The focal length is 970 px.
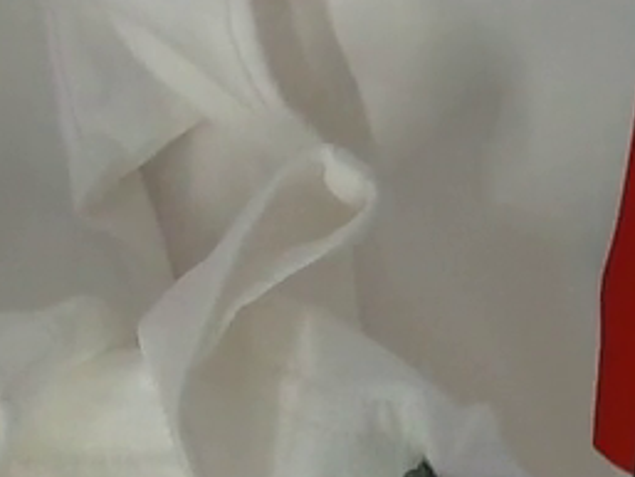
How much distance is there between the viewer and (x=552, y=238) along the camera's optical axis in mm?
205

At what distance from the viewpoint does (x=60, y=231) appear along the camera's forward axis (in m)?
0.27

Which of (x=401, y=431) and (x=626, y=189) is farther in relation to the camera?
(x=626, y=189)

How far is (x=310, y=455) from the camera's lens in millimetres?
164

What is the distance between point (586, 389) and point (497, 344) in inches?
0.89

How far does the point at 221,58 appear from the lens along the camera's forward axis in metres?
0.21

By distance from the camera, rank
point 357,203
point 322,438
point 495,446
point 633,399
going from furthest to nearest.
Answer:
point 633,399, point 357,203, point 322,438, point 495,446

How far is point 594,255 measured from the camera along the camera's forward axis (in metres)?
0.20

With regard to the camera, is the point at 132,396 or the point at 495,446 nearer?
the point at 495,446

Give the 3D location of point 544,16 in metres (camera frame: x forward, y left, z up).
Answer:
(0.191, -0.045, 0.043)

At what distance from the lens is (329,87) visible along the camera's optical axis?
210mm

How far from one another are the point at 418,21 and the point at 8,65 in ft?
0.38

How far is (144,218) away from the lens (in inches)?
9.64

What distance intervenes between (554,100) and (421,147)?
3.1 cm

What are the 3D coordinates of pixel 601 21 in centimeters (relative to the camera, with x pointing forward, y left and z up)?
(18.7, -5.5, 4.2)

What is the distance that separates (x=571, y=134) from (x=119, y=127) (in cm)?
10.4

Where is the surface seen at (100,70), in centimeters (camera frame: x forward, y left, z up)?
(23.4, 4.8, 3.7)

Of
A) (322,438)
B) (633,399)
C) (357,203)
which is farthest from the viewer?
(633,399)

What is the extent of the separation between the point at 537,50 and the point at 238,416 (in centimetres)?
9.2

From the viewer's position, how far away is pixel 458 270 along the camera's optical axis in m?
0.22

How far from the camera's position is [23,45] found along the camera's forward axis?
0.853 ft
